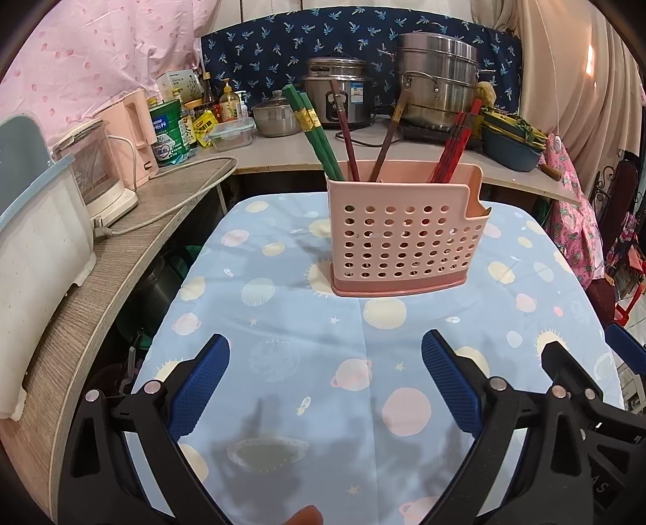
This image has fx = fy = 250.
**Question:** how far between the point at column 334, row 310 and the point at column 381, row 338
(a) 6.5 centimeters
(b) 3.8 centimeters
(c) 2.2 centimeters
(d) 1.3 centimeters
**Answer:** (a) 6.5 centimeters

**Question:** Give me the depth of the point at column 142, row 374.
(a) 10.8 centimeters
(b) 21.9 centimeters
**Answer:** (b) 21.9 centimeters

**Question:** Find the depth of the point at column 365, row 342.
(a) 25.1 centimeters
(b) 43.1 centimeters
**Answer:** (a) 25.1 centimeters

